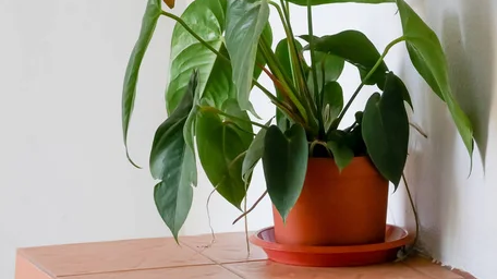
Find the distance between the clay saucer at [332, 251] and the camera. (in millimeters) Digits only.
1283

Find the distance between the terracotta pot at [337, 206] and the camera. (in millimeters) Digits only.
1296

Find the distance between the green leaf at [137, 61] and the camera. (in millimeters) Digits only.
1288

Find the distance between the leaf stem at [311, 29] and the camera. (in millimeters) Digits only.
1299

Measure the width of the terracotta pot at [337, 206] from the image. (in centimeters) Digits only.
13.2

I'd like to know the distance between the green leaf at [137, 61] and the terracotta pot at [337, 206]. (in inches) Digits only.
10.4

